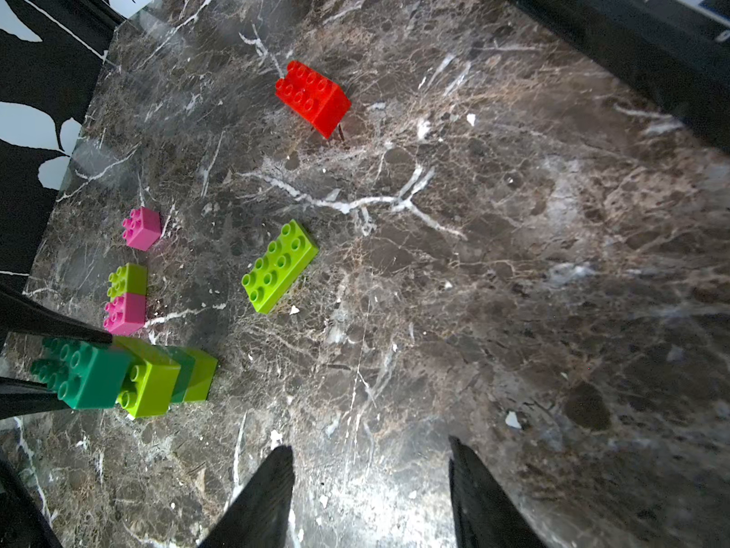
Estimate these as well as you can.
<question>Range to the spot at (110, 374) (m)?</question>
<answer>0.181 metres</answer>
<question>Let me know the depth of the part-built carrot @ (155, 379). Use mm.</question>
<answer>196 millimetres</answer>
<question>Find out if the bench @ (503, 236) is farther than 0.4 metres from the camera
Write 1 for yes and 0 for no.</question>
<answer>0</answer>
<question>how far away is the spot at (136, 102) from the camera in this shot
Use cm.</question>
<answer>47.9 centimetres</answer>
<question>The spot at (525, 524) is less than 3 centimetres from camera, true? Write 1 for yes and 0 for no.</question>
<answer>0</answer>
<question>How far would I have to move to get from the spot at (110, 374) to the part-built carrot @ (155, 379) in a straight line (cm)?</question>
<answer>2.4 centimetres</answer>
